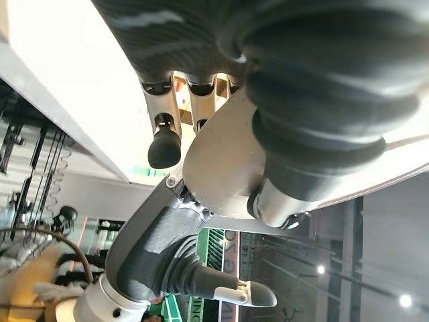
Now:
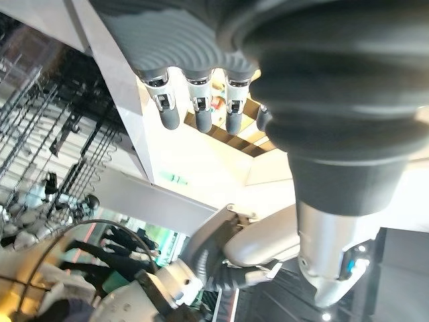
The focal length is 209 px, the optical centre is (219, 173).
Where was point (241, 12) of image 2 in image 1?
on the gripper
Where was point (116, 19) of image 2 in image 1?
on the gripper
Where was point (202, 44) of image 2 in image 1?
moved
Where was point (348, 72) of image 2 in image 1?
on the gripper
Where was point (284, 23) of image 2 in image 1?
on the gripper
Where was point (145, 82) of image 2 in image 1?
on the gripper
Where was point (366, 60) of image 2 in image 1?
on the gripper
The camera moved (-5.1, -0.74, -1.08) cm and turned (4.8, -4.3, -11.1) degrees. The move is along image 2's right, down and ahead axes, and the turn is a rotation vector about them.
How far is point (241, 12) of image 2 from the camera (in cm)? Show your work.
Match in image 1: it moves with the camera, so can't triangulate
Estimated depth ≈ 5.1 cm
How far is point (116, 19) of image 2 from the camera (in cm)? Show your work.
Match in image 1: it moves with the camera, so can't triangulate
Estimated depth ≈ 6.4 cm
